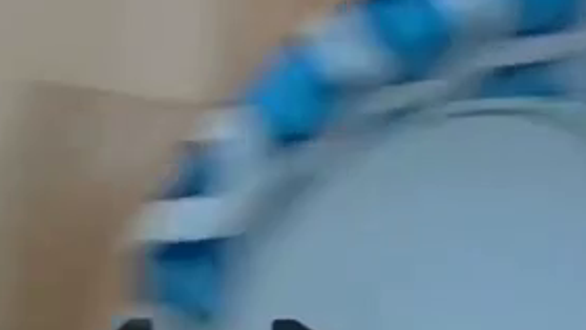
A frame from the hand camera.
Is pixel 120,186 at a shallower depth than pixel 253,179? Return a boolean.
False
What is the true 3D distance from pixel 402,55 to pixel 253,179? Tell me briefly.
Close to 3.5 centimeters.
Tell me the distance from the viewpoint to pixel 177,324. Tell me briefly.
I'd say 11.4 centimeters.
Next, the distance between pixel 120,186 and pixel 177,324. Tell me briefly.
Around 5.0 centimeters.
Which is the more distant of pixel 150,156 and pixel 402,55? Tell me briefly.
Farther: pixel 150,156
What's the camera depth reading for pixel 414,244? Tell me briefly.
It's roughly 17.3 centimeters from the lens.
